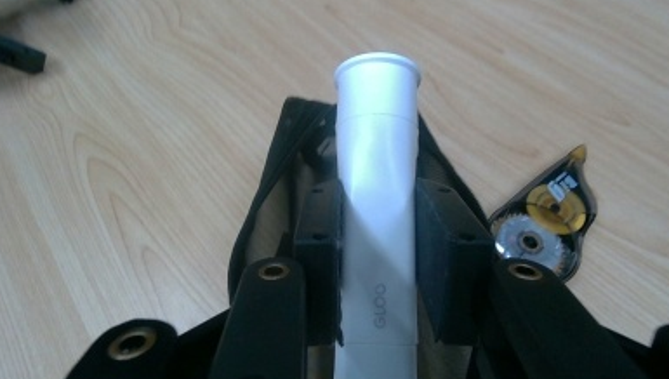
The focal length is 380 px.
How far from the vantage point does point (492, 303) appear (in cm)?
7.1

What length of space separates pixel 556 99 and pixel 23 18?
462 mm

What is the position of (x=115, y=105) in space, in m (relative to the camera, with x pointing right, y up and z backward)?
(-0.167, 0.064, -0.289)

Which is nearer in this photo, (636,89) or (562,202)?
(562,202)

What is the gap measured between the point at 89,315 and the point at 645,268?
30.6cm

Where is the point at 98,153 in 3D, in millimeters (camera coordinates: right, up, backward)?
(-166, 25, -267)

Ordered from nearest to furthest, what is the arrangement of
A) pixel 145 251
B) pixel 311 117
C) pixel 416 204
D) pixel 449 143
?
pixel 416 204
pixel 311 117
pixel 145 251
pixel 449 143

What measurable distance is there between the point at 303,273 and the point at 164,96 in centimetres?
26.3

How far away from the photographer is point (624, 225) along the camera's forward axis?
0.210 m

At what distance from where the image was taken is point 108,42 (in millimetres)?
327

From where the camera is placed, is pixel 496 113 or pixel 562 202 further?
pixel 496 113

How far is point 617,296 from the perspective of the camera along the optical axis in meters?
0.192

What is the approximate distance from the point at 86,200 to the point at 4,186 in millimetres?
65

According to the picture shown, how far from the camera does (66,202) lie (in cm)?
24.9

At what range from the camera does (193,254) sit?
0.731ft

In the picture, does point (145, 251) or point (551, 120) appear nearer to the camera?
point (145, 251)

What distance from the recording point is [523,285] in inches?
2.63

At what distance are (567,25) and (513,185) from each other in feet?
0.528

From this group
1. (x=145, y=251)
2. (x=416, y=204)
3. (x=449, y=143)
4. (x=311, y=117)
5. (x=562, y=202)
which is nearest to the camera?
(x=416, y=204)

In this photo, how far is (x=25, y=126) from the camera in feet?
0.938

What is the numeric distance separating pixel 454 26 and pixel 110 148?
0.909 feet

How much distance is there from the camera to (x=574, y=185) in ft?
0.689

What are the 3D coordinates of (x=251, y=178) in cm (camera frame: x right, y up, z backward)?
(-5.4, 0.7, -24.6)
